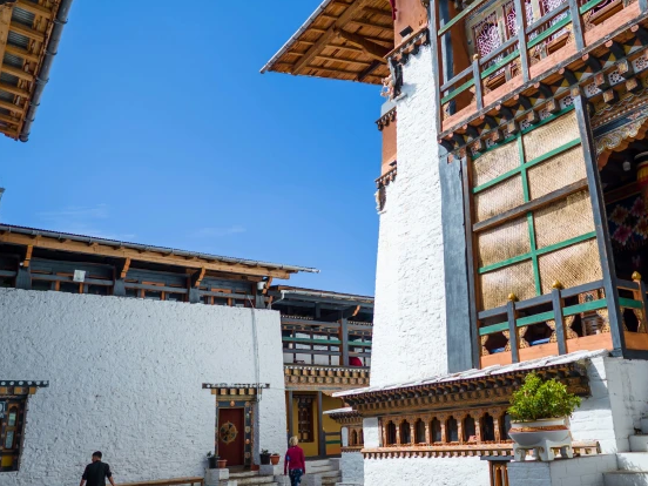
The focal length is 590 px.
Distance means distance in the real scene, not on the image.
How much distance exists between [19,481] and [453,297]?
34.1 ft

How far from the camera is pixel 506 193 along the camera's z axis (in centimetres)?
844

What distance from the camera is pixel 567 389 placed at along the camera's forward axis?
6.14 m

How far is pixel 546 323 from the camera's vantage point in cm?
747

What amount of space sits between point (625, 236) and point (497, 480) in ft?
16.5

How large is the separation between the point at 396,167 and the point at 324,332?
9332 mm

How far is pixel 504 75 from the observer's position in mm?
8965

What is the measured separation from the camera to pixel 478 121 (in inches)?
348

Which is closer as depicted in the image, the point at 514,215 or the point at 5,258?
the point at 514,215

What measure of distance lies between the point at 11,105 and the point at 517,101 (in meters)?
6.63

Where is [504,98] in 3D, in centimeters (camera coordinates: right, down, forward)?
(261, -209, 834)

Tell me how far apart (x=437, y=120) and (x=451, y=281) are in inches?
110

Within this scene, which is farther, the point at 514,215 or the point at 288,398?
the point at 288,398

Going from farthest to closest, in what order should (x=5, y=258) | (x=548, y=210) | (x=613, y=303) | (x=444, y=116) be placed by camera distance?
(x=5, y=258) > (x=444, y=116) > (x=548, y=210) > (x=613, y=303)

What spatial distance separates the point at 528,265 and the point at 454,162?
2.40 metres

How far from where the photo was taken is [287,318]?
18.7 meters

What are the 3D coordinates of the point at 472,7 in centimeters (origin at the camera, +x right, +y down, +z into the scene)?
(249, -393, 972)

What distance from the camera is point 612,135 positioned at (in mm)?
7319

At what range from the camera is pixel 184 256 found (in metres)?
16.3

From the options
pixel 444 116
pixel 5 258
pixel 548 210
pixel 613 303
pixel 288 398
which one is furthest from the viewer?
pixel 288 398

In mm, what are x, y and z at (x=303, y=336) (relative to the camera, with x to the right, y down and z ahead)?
(-651, 3072, 19255)

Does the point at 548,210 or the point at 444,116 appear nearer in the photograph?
the point at 548,210

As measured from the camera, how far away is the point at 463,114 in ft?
30.6
